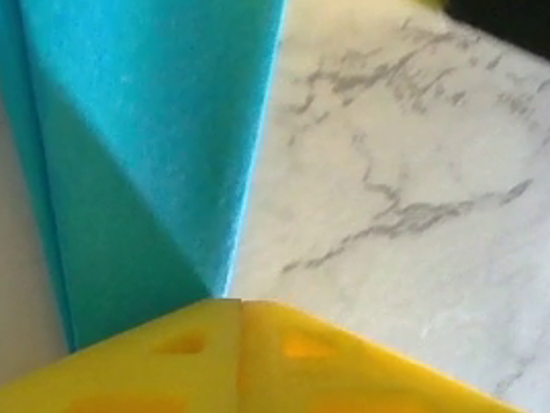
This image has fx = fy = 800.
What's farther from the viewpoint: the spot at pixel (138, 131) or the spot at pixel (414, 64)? the spot at pixel (414, 64)
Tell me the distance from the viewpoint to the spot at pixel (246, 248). 95 mm
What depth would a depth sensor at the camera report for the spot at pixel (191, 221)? 88 mm
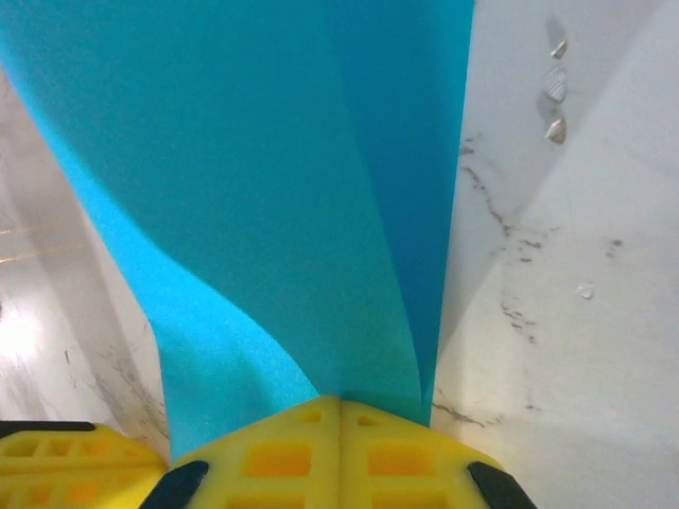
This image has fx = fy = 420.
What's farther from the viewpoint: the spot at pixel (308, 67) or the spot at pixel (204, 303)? the spot at pixel (204, 303)
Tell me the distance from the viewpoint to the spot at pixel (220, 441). 70 mm
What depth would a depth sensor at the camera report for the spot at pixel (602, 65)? 50 mm
